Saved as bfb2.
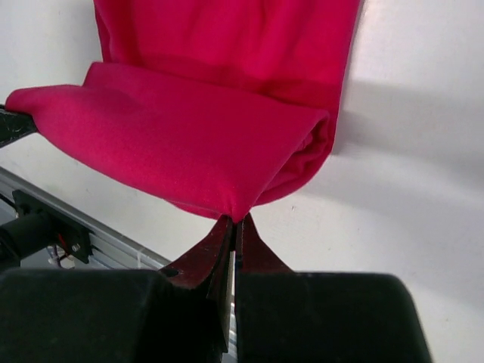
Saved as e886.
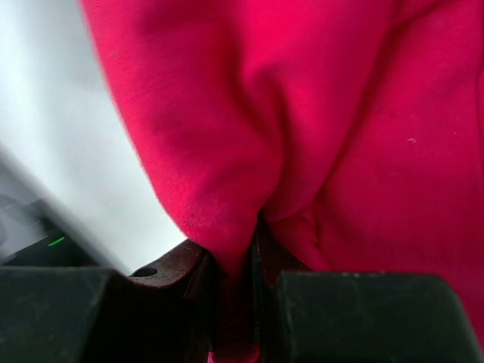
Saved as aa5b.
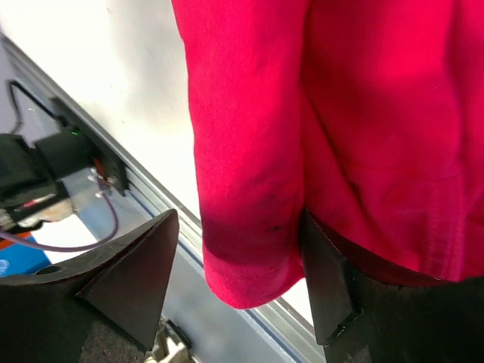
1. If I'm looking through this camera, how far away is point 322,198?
139 millimetres
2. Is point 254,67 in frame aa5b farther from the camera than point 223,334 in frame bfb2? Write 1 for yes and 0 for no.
1
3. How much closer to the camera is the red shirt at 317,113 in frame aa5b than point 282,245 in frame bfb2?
134 millimetres
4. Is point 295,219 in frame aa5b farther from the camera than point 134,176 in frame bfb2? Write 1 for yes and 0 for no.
0
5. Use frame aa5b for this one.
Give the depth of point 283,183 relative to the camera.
123 millimetres
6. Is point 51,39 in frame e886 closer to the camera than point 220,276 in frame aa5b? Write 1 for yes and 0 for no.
0
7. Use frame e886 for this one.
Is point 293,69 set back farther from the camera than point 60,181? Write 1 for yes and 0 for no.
0
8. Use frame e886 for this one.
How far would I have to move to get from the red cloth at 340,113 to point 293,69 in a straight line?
26 millimetres
